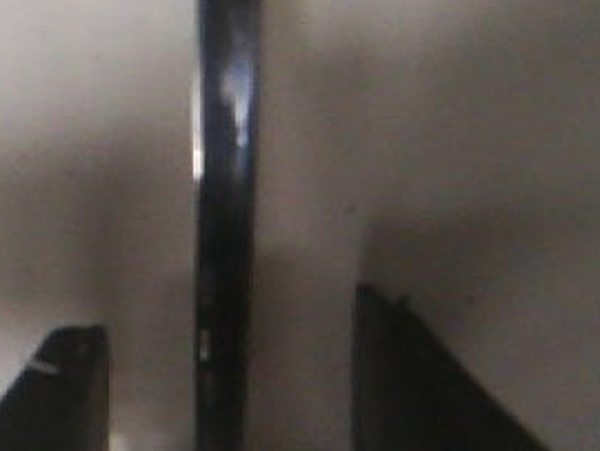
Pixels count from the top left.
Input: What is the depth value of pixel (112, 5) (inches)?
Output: 4.7 inches
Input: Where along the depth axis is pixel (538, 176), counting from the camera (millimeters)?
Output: 122 millimeters
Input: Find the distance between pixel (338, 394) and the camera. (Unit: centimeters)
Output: 13.3 centimeters
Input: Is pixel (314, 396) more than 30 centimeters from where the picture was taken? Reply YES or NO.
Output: NO
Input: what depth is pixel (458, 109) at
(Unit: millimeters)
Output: 120 millimeters
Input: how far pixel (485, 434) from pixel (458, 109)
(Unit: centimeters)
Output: 4.1 centimeters
